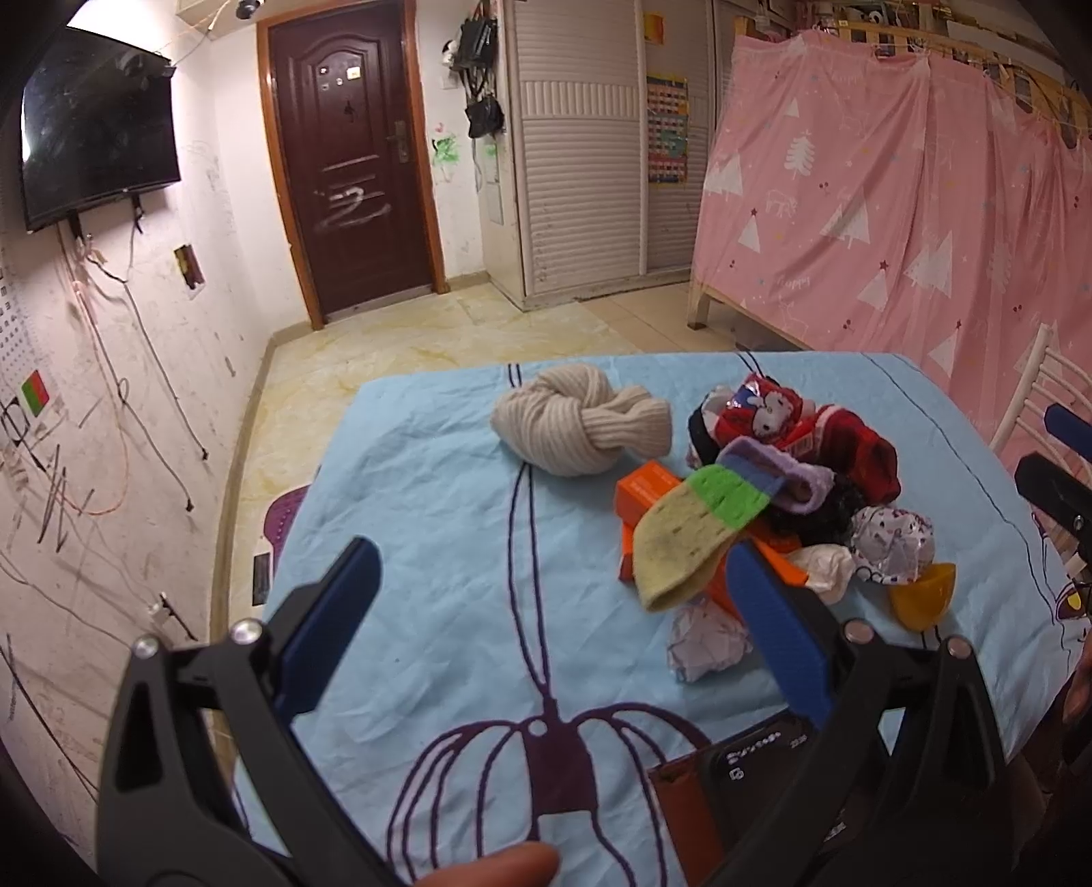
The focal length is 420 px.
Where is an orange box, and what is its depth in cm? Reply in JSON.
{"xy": [639, 490], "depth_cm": 17.8}
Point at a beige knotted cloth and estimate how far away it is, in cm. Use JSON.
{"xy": [566, 423], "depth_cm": 22.5}
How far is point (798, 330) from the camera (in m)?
1.399
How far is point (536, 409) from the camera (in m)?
0.237
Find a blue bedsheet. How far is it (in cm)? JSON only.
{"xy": [502, 700], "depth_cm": 14.6}
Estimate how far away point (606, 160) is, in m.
1.828
